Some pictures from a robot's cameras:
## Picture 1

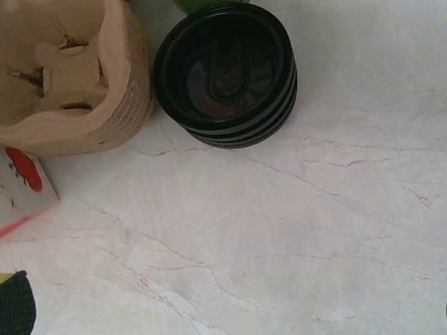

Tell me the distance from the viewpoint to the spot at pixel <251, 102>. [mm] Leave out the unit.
265
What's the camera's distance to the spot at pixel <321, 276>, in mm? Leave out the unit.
286
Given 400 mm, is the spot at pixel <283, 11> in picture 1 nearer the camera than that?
Yes
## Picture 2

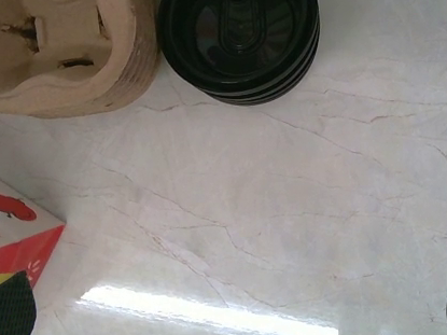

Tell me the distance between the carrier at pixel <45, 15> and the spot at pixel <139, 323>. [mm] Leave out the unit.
213
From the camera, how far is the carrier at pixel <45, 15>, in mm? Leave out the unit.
252
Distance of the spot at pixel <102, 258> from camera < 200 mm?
No
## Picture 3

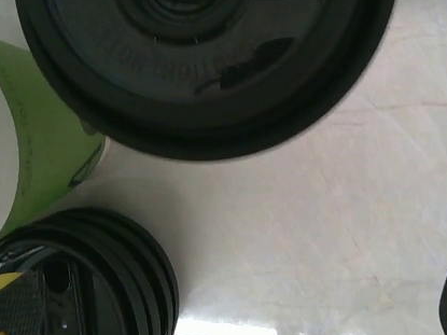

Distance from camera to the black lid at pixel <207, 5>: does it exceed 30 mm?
Yes
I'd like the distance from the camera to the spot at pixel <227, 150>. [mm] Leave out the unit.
97
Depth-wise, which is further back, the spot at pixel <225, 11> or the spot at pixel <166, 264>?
spot at pixel <166, 264>
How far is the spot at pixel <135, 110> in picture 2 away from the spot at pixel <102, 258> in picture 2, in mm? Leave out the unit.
107
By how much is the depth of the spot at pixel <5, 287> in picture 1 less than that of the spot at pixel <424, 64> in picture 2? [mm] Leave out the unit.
175
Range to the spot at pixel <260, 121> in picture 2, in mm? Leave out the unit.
282
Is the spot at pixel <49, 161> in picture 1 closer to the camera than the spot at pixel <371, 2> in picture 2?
No
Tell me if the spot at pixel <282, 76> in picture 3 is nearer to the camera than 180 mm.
Yes
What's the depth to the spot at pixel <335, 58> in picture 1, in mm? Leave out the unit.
304
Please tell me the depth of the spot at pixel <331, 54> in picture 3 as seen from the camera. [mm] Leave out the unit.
84
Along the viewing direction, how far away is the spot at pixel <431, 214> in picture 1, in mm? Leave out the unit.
279
